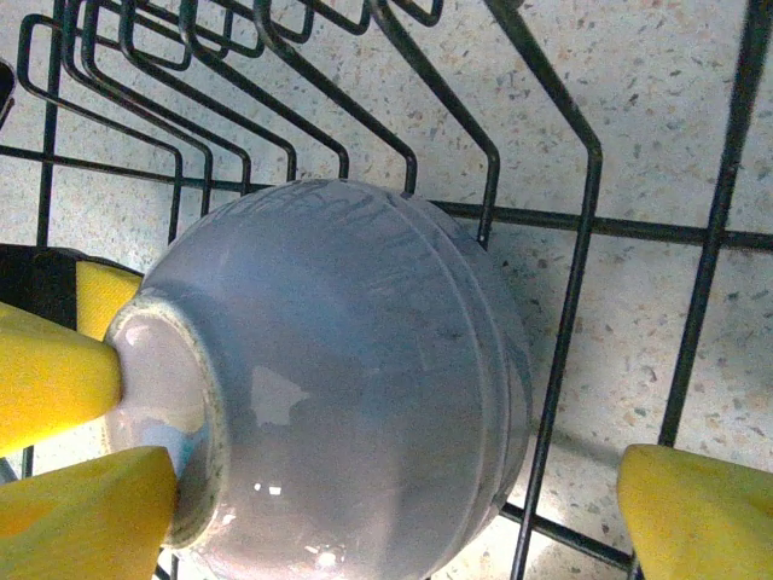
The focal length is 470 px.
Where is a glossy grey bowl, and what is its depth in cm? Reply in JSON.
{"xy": [320, 347], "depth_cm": 8.3}
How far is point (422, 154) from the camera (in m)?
0.17
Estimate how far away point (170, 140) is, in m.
0.26
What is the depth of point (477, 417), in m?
0.09
